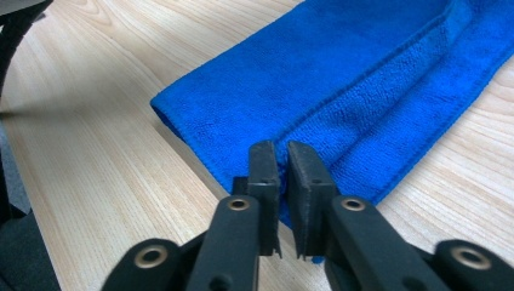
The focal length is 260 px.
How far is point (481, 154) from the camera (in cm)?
13.5
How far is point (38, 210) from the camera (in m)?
0.163
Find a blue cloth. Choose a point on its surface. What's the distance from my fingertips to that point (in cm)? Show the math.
Where the fingertips would meet: at (277, 160), depth ≈ 11.2 cm
Blue cloth: at (355, 78), depth ≈ 15.6 cm
Ahead = object depth - fingertip depth = 15.6 - 11.2 = 4.4 cm
Right of the fingertips ≈ 5.0 cm
Down from the fingertips ≈ -4.6 cm
Distance = √(ahead² + right² + down²) = √(4.4² + 5.0² + (-4.6)²) = 8.1 cm
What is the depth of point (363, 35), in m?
0.192
